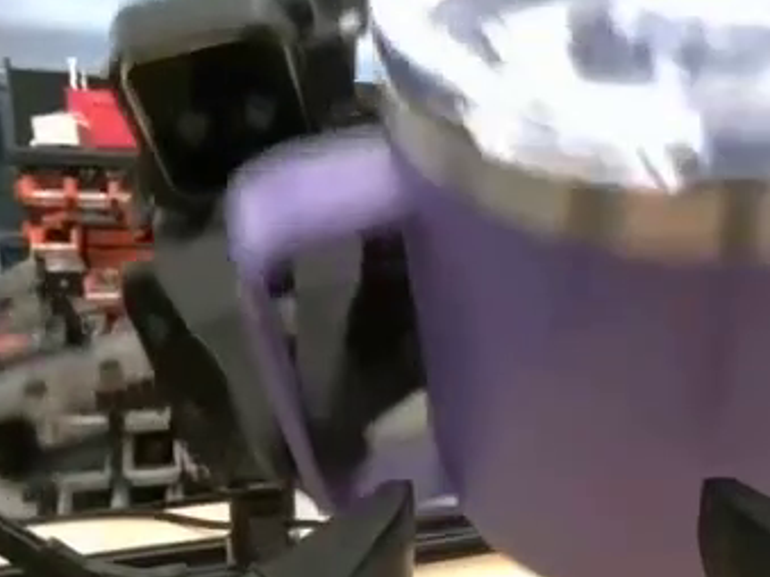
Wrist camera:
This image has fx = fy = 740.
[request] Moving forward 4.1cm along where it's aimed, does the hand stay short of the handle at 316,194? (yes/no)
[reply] No.
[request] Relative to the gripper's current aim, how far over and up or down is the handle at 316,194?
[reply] Left: 3.6cm, then up: 4.3cm.
